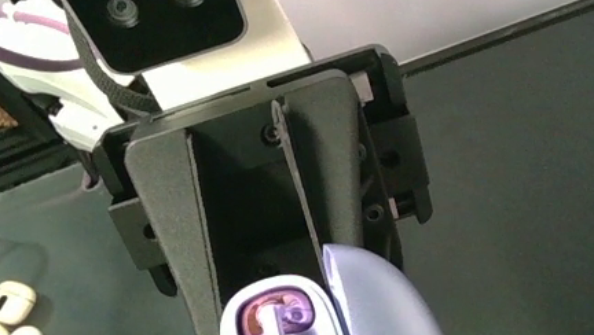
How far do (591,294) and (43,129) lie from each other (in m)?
0.479

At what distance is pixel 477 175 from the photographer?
59.2 centimetres

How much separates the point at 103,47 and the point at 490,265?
45.0 centimetres

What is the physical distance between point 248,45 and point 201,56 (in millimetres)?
14

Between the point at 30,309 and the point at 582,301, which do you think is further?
the point at 30,309

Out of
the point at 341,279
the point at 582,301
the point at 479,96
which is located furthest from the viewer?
the point at 479,96

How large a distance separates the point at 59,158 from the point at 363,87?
70.9 cm

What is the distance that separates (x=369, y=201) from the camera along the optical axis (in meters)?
0.175

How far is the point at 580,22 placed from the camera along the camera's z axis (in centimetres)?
67.0

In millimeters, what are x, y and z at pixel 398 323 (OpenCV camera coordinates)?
(19, 29, 112)

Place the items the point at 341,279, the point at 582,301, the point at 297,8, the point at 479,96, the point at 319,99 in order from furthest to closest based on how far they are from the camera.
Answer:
the point at 297,8 > the point at 479,96 > the point at 582,301 > the point at 319,99 > the point at 341,279

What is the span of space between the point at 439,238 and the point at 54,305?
16.62 inches

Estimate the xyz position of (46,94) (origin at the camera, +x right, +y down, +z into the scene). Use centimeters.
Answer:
(-20.4, -6.0, 48.1)

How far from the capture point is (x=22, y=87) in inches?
18.53

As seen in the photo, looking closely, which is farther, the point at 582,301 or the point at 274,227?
the point at 582,301

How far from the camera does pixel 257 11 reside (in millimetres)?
173

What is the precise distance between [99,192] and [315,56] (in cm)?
32.1

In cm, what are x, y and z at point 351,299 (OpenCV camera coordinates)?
(1.0, 2.5, 11.5)

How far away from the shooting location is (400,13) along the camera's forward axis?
2.381 ft

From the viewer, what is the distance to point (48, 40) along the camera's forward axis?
0.427 m

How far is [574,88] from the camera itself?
61.9 cm

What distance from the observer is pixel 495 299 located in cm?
51.2

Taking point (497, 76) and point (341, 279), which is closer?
point (341, 279)
